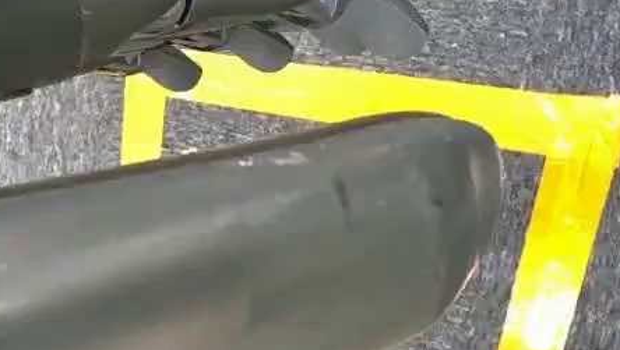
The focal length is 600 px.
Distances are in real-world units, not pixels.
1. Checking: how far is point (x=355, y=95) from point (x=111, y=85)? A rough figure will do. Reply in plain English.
Close to 33 cm.
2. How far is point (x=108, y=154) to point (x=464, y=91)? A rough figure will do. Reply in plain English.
approx 46 cm
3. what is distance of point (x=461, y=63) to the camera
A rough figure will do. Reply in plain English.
Roughly 63 cm.
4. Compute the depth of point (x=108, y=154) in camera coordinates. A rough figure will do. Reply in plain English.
Estimated at 79 cm.
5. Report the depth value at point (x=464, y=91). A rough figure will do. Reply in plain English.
64 cm or so.
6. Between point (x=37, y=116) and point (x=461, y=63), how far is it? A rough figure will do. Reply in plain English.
Estimated: 57 cm.
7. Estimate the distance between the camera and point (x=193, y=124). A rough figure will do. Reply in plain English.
Close to 74 cm.
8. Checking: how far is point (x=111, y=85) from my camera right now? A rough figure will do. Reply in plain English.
77 cm, roughly.
